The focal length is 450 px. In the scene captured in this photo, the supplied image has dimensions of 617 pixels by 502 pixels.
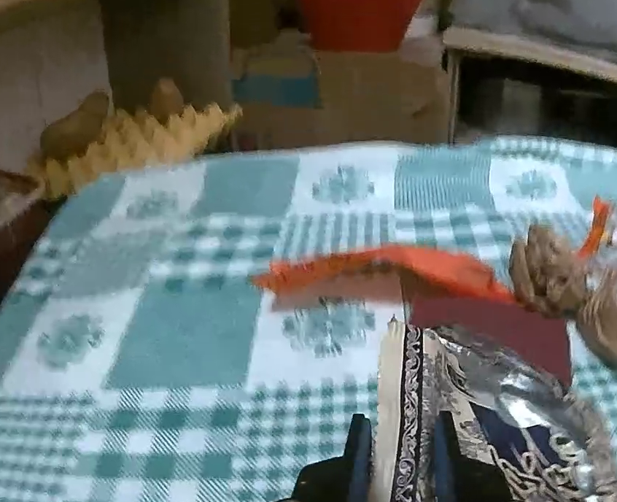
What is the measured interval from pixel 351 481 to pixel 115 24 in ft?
2.858

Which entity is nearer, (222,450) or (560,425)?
(560,425)

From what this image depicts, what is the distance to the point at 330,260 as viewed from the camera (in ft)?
0.833

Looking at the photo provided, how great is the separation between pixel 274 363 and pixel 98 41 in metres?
0.780

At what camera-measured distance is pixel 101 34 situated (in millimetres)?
719

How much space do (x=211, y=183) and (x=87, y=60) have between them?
1.846 ft

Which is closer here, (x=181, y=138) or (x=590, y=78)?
(x=181, y=138)

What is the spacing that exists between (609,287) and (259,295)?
0.192m

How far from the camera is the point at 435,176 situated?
1.176ft

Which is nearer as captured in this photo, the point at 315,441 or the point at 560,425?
the point at 560,425

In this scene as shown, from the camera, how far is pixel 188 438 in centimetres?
18.5

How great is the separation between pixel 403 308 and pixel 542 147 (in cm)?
24.9

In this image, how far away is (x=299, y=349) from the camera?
22.4 cm

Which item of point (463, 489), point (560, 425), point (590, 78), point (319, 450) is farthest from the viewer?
point (590, 78)

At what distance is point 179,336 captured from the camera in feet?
0.781

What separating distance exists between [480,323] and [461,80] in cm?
74.9

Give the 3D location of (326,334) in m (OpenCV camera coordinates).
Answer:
(0.009, 0.043, 0.230)

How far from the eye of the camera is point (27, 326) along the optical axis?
258mm

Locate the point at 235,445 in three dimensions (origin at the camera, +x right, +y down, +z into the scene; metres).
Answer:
(-0.034, 0.082, 0.180)

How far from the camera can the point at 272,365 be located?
0.712 ft

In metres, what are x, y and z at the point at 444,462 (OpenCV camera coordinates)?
(0.030, 0.048, 0.091)

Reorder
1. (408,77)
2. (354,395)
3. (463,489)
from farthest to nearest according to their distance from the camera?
(408,77), (354,395), (463,489)

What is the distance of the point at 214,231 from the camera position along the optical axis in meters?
0.320
